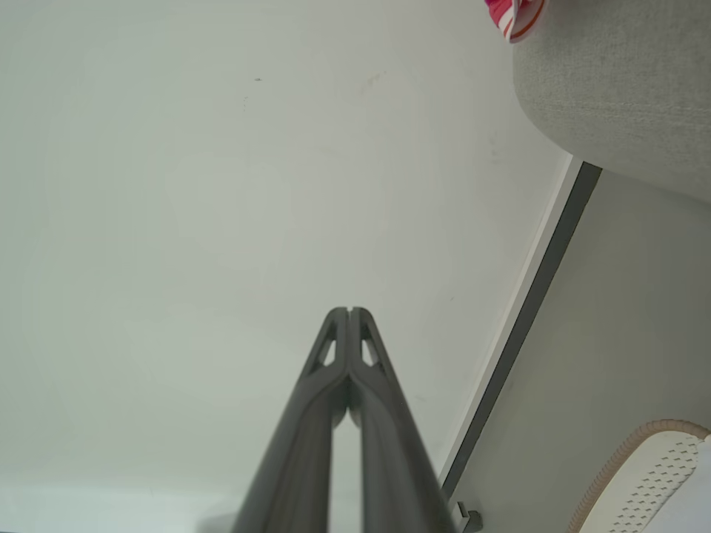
- Work out how far point 5,95 is from point 513,257. Use cm.
- It comes to 85.9 cm.
- How far does point 421,363 lie from the point of view of this shot, in cm?
- The depth is 79.4 cm.
- What's the range from the camera to point 2,235, in cm?
- Somewhere near 59.6 cm.
